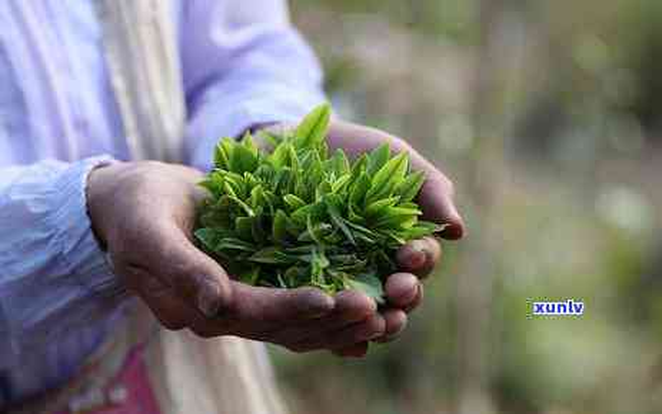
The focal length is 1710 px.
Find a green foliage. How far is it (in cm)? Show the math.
Position in the image: (309, 211)
Edges: (200, 206), (438, 226)
Size in the image = √((438 - 200)² + (226 - 206)²) = 239 px
Physical size ≈ 13.0 cm
Distance from the camera = focal length · physical size / size in the image = 1710 · 13.0 / 239 = 93.0 cm
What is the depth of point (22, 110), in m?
1.03
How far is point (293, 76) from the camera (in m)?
1.15
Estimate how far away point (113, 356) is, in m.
1.07
